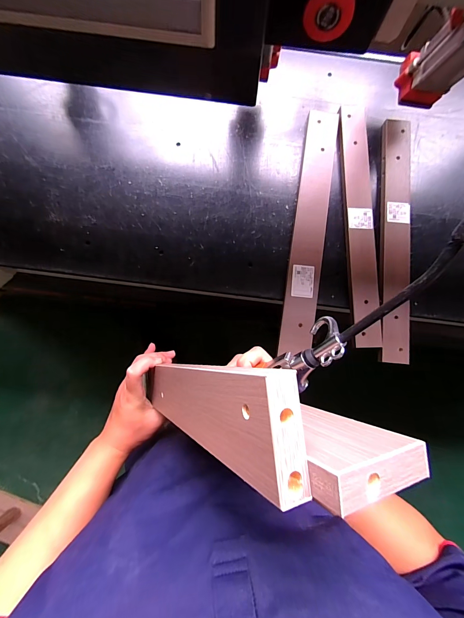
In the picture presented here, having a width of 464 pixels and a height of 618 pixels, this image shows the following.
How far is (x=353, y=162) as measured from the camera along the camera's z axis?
1.885ft

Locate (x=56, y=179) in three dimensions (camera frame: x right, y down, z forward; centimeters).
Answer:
(-34.9, -25.7, 56.7)

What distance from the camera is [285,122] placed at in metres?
0.600

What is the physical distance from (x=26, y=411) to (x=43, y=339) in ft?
1.142

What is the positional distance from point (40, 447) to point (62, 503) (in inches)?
50.53

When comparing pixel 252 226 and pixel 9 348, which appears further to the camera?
pixel 9 348

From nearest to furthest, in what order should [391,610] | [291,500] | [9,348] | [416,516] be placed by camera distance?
[291,500]
[391,610]
[416,516]
[9,348]

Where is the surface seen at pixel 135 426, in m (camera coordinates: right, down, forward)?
(-0.130, 0.159, 0.386)

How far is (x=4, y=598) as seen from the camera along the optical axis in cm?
28.1

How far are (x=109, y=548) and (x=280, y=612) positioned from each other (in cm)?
13.4

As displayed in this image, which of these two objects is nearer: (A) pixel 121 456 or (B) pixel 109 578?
(B) pixel 109 578

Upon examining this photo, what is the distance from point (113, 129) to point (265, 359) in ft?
1.901

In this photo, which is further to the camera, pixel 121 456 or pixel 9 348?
pixel 9 348

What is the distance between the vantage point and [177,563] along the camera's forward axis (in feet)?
0.663

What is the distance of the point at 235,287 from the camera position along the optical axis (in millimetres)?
549

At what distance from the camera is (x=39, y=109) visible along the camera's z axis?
1.967 feet

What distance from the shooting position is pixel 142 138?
588 millimetres

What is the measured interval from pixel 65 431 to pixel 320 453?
1.535 meters

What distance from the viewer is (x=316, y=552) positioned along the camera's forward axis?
213 millimetres

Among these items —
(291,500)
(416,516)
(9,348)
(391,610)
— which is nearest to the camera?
(291,500)

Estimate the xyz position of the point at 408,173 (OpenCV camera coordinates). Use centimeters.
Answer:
(35.8, -27.4, 57.8)

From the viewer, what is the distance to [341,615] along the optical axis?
17.6cm

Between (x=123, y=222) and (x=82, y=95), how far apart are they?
297 millimetres
